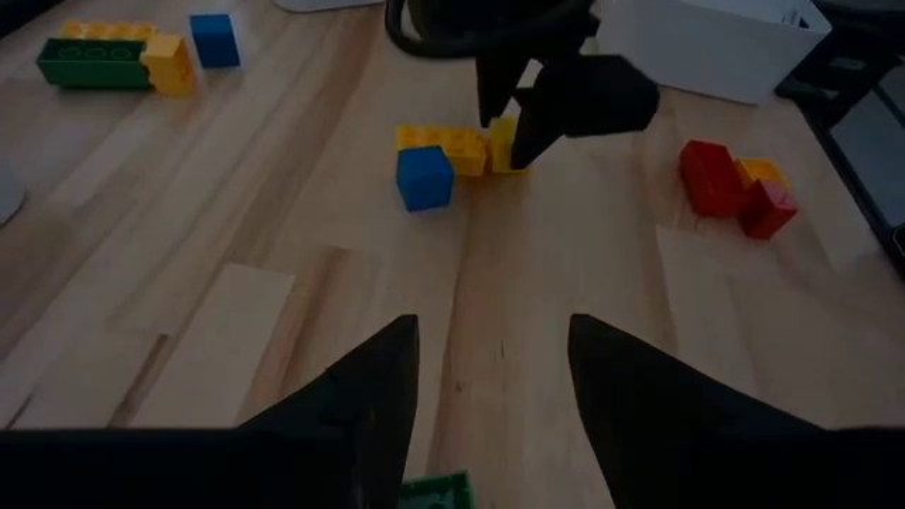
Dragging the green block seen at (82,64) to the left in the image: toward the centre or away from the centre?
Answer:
away from the centre
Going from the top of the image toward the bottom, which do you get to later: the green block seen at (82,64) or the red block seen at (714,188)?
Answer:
the red block
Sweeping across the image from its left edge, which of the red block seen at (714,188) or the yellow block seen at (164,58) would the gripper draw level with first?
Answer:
the yellow block
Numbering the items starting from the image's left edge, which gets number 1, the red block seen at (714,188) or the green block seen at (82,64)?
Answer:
the green block
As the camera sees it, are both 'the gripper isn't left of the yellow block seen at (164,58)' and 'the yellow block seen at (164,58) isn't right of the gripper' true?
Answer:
yes
